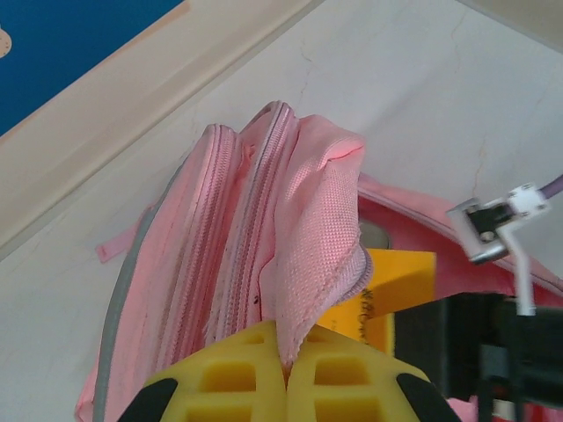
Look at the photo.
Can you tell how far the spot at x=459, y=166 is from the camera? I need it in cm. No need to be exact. 46 cm
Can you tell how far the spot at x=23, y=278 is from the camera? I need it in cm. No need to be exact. 51 cm
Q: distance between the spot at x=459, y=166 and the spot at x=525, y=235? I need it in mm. 115 mm
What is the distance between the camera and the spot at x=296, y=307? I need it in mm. 76 mm
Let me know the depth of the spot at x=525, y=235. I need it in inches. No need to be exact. 16 in
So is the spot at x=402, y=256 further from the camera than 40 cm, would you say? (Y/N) N
